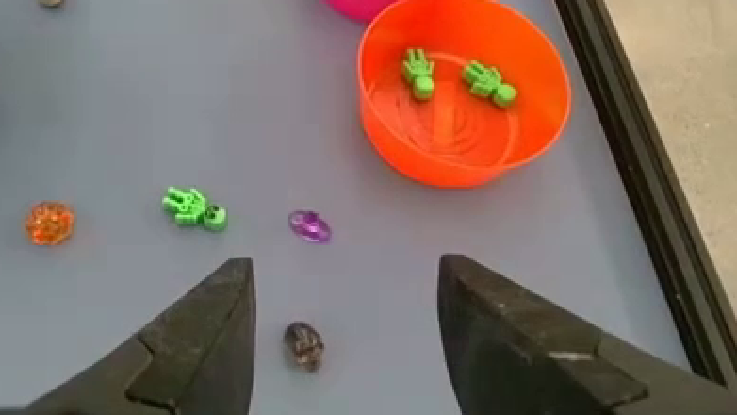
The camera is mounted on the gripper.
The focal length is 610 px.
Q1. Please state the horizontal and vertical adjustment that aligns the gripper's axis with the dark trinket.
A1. 4 mm to the left, 121 mm down

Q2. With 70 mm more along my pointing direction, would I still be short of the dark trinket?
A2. yep

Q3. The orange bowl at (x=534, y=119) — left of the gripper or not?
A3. nope

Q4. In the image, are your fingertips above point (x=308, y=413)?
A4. yep

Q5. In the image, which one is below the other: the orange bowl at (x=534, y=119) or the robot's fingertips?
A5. the robot's fingertips

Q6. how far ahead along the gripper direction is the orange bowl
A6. roughly 252 mm

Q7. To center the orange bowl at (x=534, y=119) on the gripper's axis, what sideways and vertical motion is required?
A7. 133 mm to the right, 32 mm down

